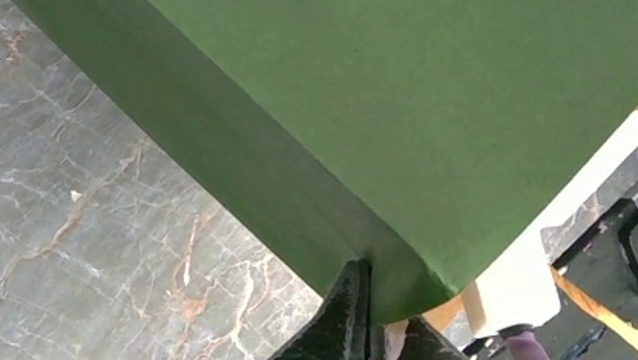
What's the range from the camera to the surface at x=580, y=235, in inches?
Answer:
Looks like 17.6in.
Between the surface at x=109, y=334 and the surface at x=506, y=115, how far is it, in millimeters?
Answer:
roughly 269mm
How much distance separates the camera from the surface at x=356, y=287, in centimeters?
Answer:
Somewhere near 11.7cm.
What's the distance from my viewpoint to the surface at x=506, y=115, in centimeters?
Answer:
Around 9.5cm.
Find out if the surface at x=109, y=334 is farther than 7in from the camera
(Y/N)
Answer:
Y
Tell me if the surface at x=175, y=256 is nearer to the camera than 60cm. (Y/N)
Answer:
Y
